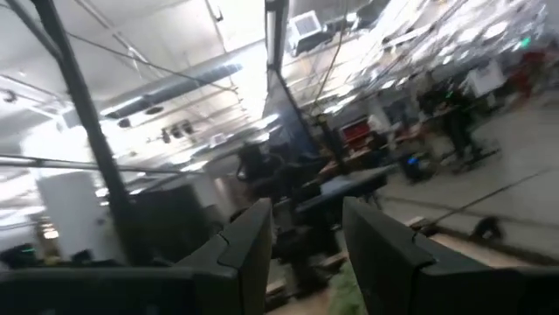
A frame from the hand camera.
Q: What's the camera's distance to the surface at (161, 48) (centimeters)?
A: 333
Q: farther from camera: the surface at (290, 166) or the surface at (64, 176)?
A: surface at (64, 176)
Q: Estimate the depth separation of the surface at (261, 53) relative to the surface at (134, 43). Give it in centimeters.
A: 63
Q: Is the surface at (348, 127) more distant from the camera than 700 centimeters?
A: Nope
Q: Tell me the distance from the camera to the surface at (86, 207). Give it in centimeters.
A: 378
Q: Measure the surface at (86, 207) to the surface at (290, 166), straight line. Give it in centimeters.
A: 417
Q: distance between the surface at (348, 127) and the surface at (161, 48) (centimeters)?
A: 321
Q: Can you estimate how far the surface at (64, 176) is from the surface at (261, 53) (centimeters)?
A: 307
